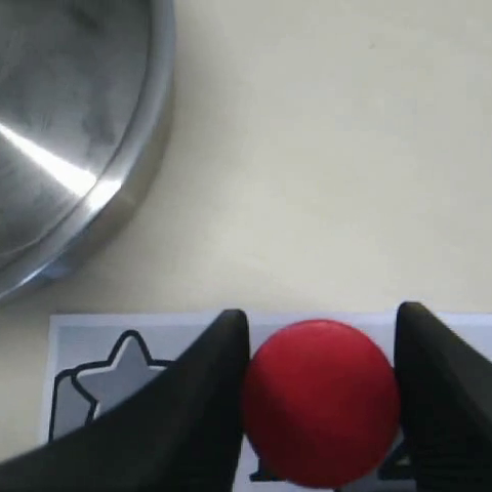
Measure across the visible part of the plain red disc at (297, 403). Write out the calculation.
Real span ≈ 3.1 cm
Endpoints: (242, 403), (399, 403)
Span in pixels = 399 - 242 = 157 px
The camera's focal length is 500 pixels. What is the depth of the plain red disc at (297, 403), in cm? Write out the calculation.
Depth = focal length × real span / span in pixels = 500 × 3.1 / 157 = 9.9 cm
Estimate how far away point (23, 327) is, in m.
0.186
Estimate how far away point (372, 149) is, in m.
0.196
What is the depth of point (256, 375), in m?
0.103
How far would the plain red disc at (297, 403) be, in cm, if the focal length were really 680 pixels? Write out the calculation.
Depth = focal length × real span / span in pixels = 680 × 3.1 / 157 = 13.4 cm
